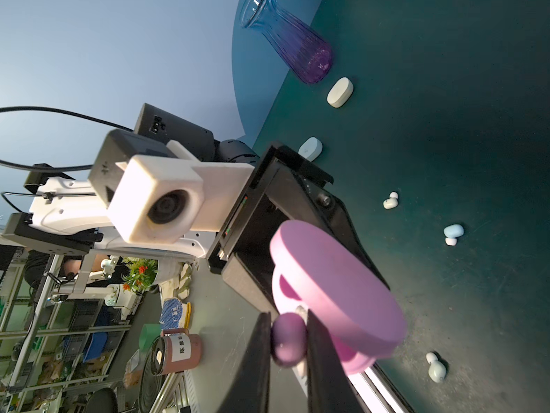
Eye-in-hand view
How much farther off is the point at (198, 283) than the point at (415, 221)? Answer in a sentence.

Compared with the point at (415, 221), the point at (198, 283) is farther from the lens by 47.1 cm.

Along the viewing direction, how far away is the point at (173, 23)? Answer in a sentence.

The depth of the point at (173, 23) is 56.6 cm.

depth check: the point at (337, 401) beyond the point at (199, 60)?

no

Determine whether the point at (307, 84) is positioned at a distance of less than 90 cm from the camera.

yes

